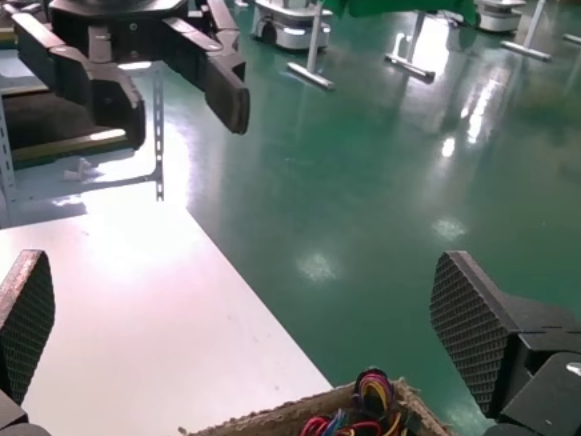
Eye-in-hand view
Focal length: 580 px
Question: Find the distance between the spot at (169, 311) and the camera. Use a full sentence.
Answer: Seen from the camera, the spot at (169, 311) lies at a depth of 848 millimetres.

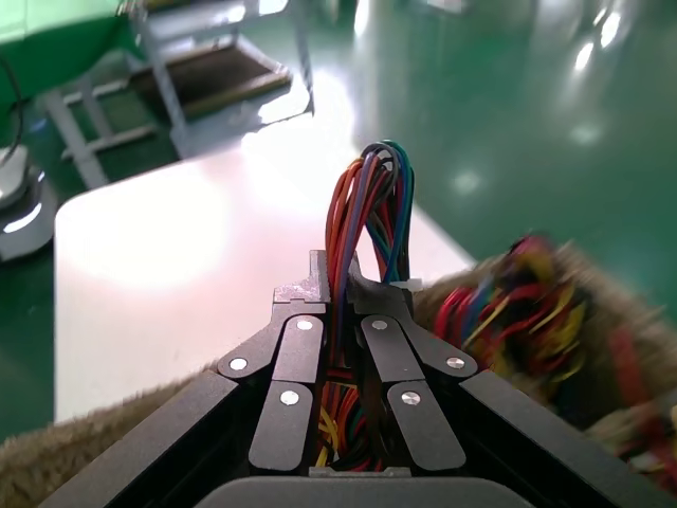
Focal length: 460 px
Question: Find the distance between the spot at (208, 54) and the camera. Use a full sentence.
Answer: Seen from the camera, the spot at (208, 54) lies at a depth of 2067 millimetres.

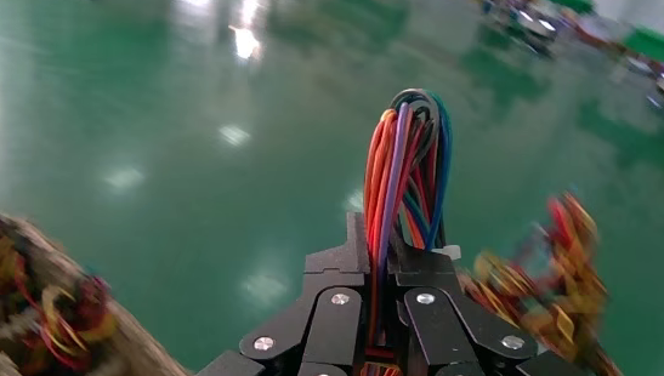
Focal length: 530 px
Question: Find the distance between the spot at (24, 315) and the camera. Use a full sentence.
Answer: Seen from the camera, the spot at (24, 315) lies at a depth of 428 millimetres.

